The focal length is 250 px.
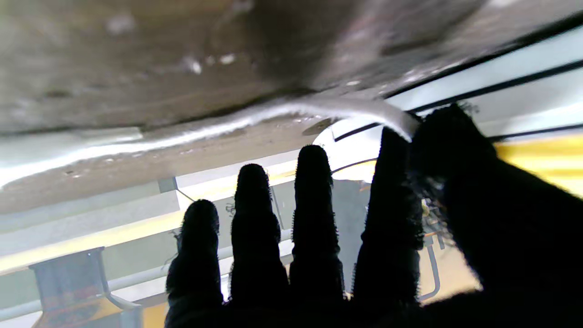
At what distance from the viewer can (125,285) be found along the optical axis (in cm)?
40.8

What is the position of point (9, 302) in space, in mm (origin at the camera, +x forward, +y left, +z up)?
(372, 432, -208)

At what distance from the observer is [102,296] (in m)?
0.399

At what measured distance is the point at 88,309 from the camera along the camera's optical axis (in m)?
0.392

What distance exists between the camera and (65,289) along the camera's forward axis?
1.272ft

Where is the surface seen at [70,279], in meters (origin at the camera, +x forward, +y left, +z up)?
(0.390, 0.349, -0.178)

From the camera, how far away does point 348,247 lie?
0.484m

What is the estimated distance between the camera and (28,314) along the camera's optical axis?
0.374m

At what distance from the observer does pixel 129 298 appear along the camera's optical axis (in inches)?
16.05

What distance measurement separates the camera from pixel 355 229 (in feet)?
1.602

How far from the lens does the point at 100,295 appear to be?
1.308 feet
